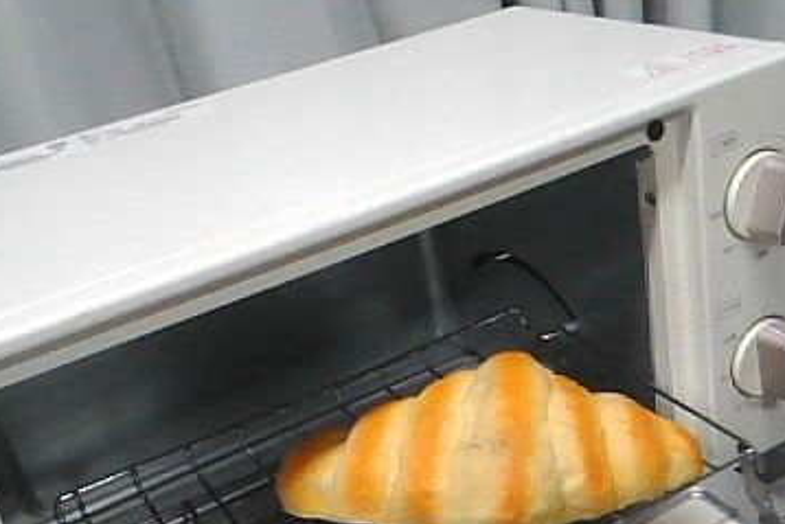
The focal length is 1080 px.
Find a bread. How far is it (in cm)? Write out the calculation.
Position in the image: (505, 450)
Edge pixels: (281, 501), (647, 410)
Span in the image = sqrt((647 - 281)^2 + (501 - 410)^2) = 377 px
True span ≈ 14.0 cm
Distance from the camera = focal length * true span / span in the image = 1080 * 14.0 / 377 = 40.1 cm
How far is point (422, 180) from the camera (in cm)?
35.0
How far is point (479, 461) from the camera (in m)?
0.371
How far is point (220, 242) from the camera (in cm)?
33.0
